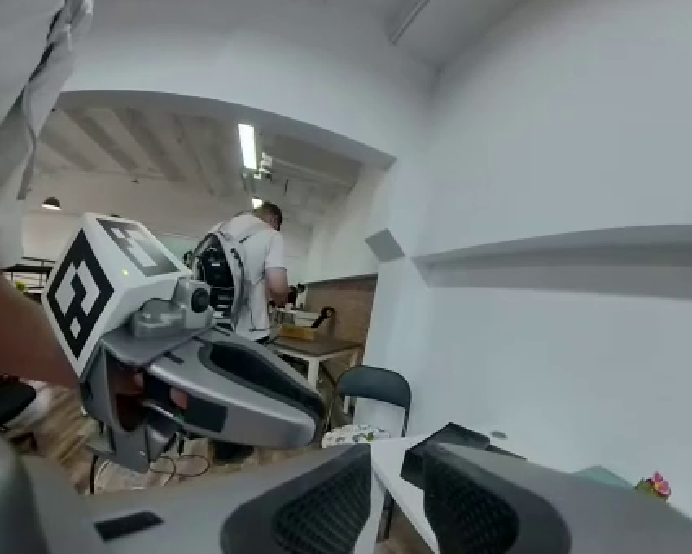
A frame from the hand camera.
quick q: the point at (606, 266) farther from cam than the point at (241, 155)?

no

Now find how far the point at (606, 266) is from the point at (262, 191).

486 cm

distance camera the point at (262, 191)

452 cm

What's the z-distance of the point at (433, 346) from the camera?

126 cm

